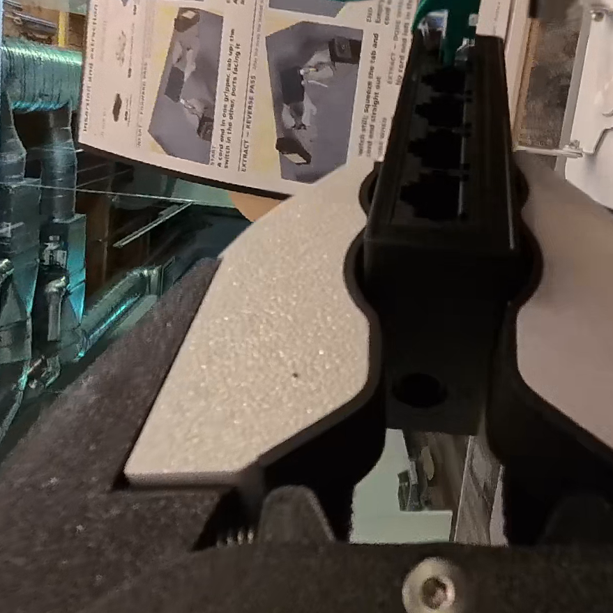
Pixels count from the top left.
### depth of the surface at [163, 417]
7.8 centimeters.

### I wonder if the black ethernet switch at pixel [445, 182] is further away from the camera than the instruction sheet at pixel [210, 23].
no

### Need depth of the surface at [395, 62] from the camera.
The depth is 40.2 centimeters.

